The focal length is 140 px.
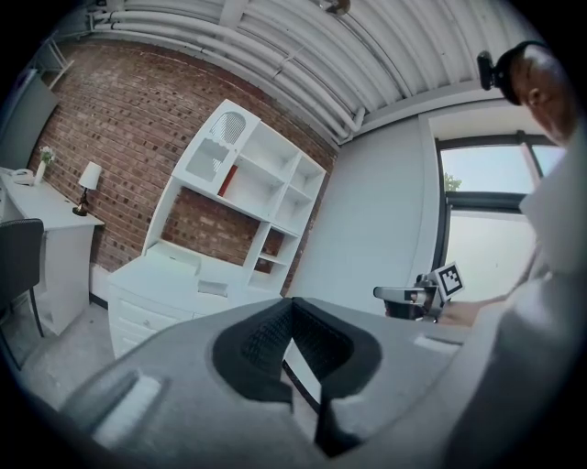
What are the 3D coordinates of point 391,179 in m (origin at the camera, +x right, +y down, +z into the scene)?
(0.865, -0.467, 1.033)

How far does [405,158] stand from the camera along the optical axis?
0.957 m

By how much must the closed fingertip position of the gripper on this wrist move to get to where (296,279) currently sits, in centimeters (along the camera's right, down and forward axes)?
(3.0, 46.7, 136.4)

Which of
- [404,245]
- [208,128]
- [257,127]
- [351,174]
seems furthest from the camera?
[351,174]

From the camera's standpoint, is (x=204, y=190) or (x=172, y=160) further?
(x=172, y=160)

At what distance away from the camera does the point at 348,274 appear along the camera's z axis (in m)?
1.059

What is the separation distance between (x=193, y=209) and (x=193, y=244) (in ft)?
0.920

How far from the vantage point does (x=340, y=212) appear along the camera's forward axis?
1.364m

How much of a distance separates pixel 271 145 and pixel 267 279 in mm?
1195

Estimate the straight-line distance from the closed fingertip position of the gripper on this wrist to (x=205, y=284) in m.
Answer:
0.772

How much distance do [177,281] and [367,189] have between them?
62.97 inches

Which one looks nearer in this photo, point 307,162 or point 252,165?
point 252,165

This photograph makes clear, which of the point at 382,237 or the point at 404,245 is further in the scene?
the point at 382,237

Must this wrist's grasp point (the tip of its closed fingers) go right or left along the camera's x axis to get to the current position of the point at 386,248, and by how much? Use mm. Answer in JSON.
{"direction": "right", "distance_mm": 673}

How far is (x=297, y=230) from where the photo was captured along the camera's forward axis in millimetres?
1127

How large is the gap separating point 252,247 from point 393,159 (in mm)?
1525

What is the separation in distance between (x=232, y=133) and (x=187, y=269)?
35.98 inches

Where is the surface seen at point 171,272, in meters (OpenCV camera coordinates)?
(-0.681, 0.223, 0.609)

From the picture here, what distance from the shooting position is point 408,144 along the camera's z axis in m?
0.959

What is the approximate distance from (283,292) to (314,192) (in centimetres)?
110.7

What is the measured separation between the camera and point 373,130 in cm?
136.8

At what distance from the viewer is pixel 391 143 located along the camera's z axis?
3.686ft

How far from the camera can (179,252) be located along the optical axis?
78.8 cm

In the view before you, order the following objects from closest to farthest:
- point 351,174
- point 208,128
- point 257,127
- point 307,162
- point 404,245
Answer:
point 208,128, point 404,245, point 257,127, point 307,162, point 351,174

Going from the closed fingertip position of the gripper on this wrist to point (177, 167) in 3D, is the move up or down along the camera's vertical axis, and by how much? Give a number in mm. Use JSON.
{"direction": "up", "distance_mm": 433}

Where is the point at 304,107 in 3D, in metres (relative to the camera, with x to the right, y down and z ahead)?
(0.115, -1.337, 1.176)

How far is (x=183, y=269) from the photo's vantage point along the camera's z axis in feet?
2.269
